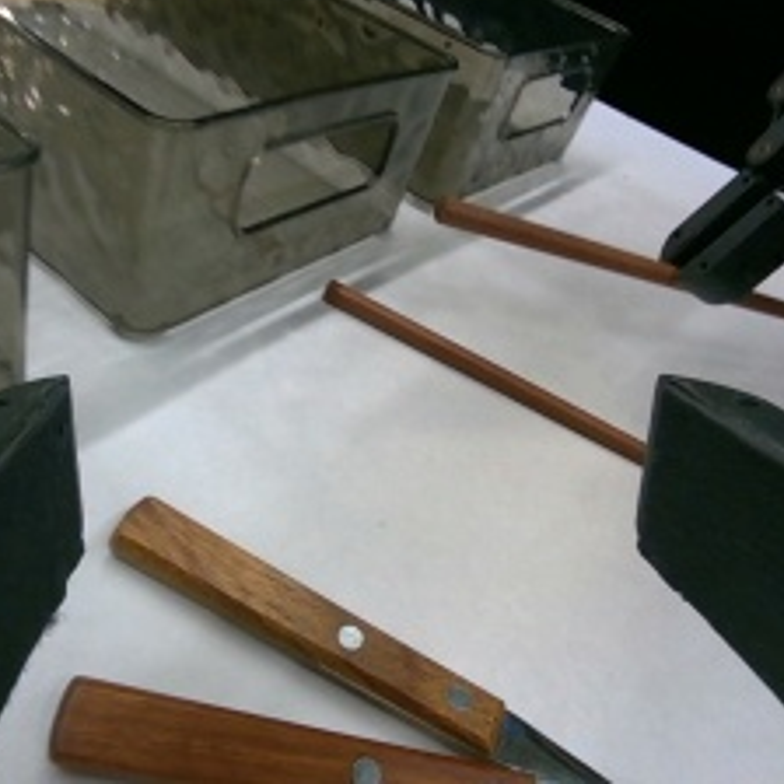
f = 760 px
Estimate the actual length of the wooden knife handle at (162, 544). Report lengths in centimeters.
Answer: 9.7 cm
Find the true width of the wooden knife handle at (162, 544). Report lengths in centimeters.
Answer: 1.4 cm
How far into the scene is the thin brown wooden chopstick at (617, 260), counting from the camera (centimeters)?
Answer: 26.8 cm
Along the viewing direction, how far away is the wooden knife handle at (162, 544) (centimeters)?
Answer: 18.0 cm
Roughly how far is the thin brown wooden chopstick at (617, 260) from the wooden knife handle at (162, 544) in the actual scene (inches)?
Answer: 7.3 in
